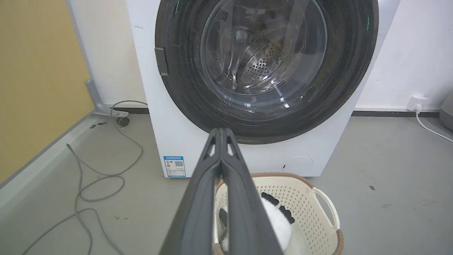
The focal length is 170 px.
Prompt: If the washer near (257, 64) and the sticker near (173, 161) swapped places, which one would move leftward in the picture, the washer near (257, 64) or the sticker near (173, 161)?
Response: the washer

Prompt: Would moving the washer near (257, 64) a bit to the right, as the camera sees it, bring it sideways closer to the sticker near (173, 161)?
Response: no

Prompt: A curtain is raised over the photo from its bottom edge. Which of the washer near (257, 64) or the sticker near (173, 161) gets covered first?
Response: the sticker

